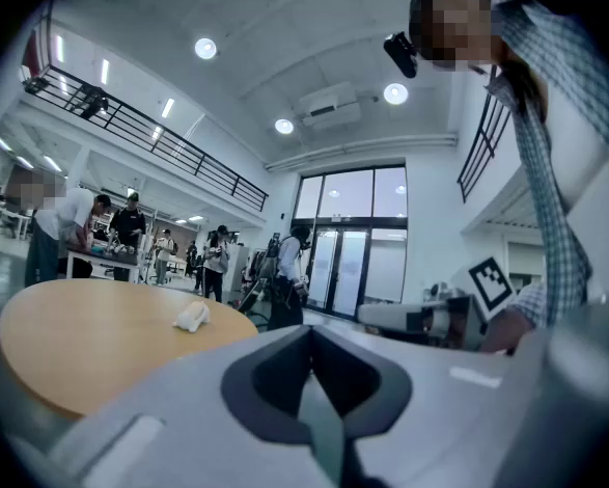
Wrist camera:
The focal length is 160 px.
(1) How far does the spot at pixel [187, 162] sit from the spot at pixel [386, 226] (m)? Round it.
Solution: 4.80 m
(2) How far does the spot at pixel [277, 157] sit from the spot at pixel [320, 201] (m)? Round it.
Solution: 2.31 m
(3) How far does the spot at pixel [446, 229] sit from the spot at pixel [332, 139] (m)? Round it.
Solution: 3.68 m
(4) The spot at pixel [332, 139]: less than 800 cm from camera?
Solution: Yes
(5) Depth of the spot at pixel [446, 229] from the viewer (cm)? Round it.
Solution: 240 cm
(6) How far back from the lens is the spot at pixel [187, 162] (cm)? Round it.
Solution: 291 cm
